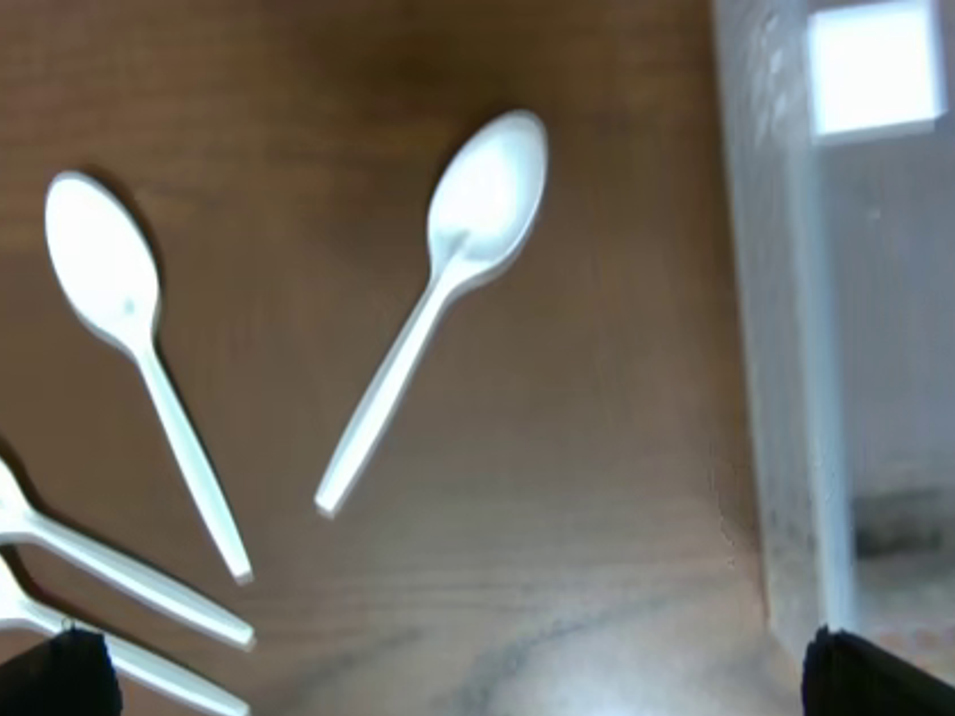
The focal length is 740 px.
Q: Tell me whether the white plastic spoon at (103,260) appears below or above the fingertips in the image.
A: above
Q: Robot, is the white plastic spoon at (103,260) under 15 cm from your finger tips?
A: nope
